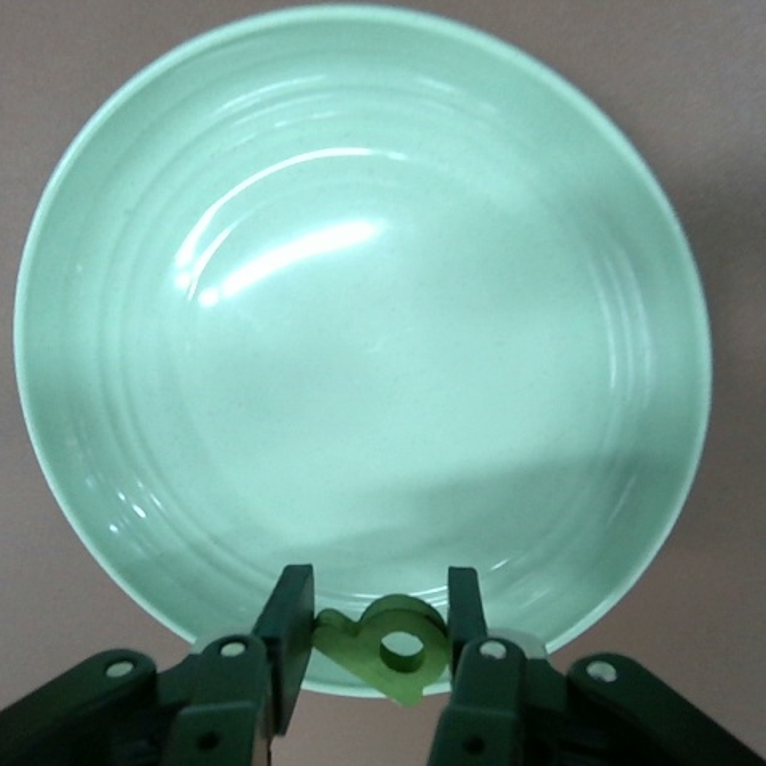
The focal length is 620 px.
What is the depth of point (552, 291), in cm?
18.1
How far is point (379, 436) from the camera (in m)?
0.201
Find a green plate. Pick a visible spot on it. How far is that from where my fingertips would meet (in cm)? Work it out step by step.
Where the fingertips would meet: pixel (377, 623), depth ≈ 16.4 cm
Green plate: pixel (359, 311), depth ≈ 19.1 cm
Ahead = object depth - fingertip depth = 19.1 - 16.4 = 2.7 cm
Right of the fingertips ≈ -0.7 cm
Down from the fingertips ≈ -8.6 cm
Straight-line distance = √(ahead² + right² + down²) = √(2.7² + (-0.7)² + (-8.6)²) = 9.0 cm
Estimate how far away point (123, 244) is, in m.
0.189
